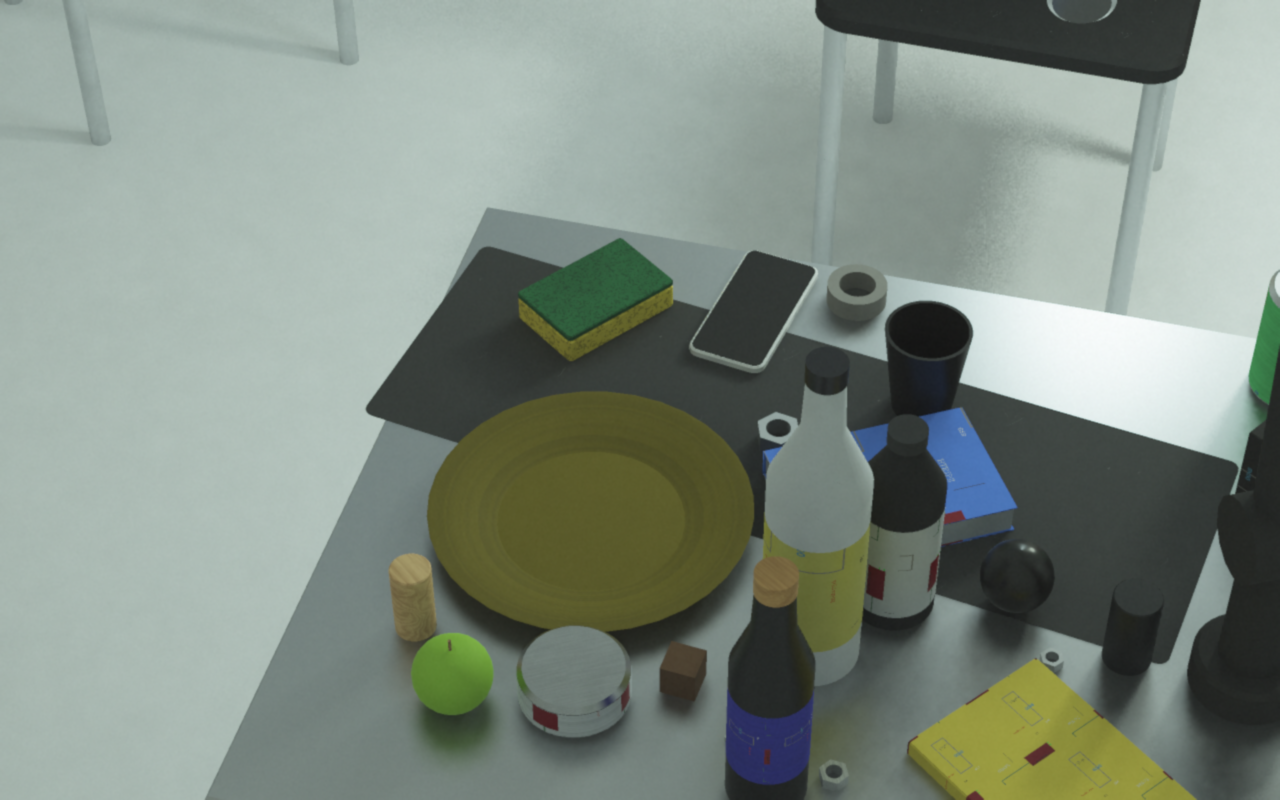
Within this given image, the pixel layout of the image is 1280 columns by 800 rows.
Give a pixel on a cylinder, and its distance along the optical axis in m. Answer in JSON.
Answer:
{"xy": [412, 597], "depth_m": 1.867}

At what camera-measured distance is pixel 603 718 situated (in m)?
1.827

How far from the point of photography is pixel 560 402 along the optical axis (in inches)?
81.13

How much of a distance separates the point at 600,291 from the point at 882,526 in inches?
16.39

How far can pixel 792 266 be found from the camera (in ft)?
7.193

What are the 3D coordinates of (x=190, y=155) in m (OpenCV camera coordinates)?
(-0.626, -0.340, 3.479)

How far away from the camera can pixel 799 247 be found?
3333 millimetres

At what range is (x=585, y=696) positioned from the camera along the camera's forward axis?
1821 mm

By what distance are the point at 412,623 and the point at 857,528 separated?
357 millimetres

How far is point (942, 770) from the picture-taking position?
1.799 m

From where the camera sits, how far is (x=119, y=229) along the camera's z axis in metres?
3.368

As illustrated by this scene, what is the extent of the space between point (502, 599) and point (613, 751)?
0.159m

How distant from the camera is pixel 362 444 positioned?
3079 mm

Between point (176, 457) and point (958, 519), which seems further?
point (176, 457)

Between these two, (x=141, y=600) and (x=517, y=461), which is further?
(x=141, y=600)

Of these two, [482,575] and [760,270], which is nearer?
[482,575]

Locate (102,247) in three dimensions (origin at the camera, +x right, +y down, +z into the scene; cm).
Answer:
(-71.9, -20.4, 334.2)

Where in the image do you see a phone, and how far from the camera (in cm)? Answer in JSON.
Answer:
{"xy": [753, 311], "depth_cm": 215.2}

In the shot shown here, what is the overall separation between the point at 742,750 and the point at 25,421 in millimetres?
1619
